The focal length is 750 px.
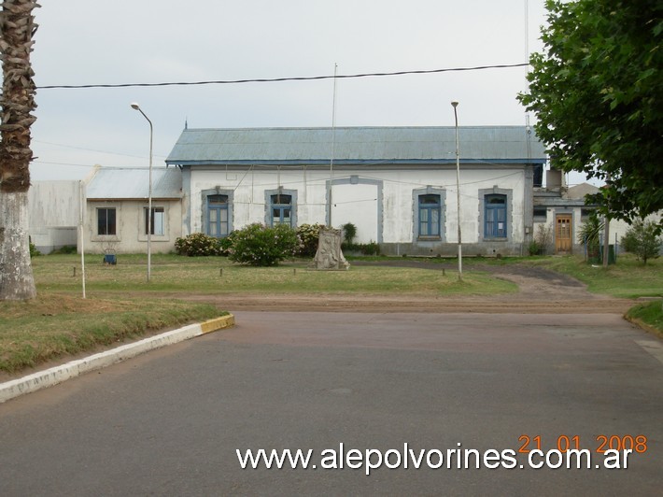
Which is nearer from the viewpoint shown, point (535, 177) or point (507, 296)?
point (507, 296)

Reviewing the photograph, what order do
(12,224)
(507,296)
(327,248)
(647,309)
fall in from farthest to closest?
(327,248)
(507,296)
(647,309)
(12,224)

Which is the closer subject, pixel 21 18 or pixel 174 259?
pixel 21 18

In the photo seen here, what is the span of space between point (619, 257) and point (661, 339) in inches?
909

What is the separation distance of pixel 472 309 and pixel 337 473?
1460 cm

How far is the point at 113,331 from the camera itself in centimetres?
1021

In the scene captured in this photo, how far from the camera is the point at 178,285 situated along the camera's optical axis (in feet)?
86.7

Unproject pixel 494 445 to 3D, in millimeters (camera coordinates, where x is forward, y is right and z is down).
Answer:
(5906, 1292, 1558)

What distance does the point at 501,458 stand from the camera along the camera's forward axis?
559cm

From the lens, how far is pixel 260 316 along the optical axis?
16.4 metres

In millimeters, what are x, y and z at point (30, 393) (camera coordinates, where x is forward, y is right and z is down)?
(7520, -3040, 1466)

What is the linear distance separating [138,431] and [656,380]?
5919 mm

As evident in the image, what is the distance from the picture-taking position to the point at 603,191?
1400cm

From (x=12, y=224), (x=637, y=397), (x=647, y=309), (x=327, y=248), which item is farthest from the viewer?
(x=327, y=248)

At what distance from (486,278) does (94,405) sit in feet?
76.4

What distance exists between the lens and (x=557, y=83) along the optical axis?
40.4ft

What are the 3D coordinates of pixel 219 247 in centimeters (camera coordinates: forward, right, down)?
(4147, -621, -8)

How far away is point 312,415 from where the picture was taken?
22.3 ft

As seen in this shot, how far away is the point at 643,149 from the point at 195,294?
671 inches

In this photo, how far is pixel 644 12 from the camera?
6.84 meters

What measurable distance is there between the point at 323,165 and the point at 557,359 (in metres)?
33.0

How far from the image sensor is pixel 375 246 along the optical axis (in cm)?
4200

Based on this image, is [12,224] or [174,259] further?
[174,259]
